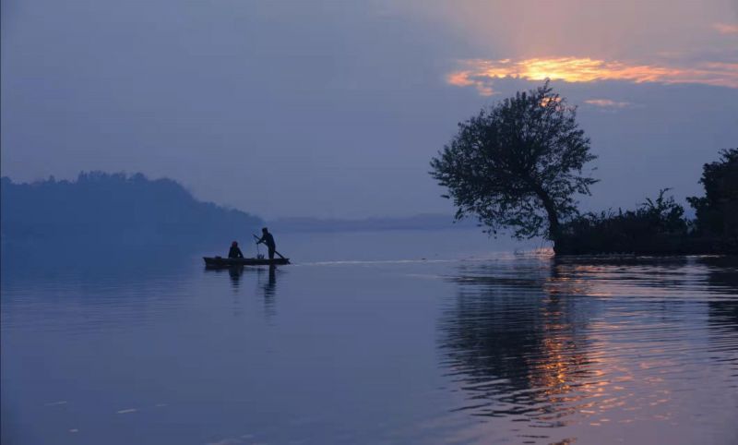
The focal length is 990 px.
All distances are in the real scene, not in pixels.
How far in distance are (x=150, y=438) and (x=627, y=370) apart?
308 inches

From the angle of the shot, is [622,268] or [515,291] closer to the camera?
[515,291]

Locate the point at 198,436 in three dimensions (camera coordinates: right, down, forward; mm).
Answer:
(-2233, 2802, 12945)

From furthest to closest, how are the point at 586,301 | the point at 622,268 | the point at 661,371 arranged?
the point at 622,268
the point at 586,301
the point at 661,371

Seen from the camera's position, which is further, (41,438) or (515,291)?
(515,291)

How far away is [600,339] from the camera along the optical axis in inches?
790

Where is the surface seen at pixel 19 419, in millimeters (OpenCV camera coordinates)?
(-5156, 2909, 14570)

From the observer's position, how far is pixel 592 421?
12773mm

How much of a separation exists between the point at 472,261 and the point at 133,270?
69.2 ft

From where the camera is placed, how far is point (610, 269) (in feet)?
148

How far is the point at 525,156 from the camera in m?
60.2

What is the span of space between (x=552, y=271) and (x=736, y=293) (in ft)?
50.9

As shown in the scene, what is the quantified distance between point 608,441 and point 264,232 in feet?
135

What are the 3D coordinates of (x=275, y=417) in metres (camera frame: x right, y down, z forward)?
(-1.31, 2.73, 13.82)

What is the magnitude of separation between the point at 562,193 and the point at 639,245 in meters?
5.67

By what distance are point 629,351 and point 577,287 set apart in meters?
16.4

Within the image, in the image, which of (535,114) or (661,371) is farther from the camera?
(535,114)

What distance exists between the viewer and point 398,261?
64.5 m

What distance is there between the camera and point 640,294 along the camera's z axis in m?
30.2

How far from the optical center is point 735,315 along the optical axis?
2353 centimetres

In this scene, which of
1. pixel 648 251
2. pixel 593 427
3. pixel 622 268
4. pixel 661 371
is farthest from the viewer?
pixel 648 251

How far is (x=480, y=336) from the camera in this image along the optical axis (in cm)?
2125

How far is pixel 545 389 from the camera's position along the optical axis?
1482 cm
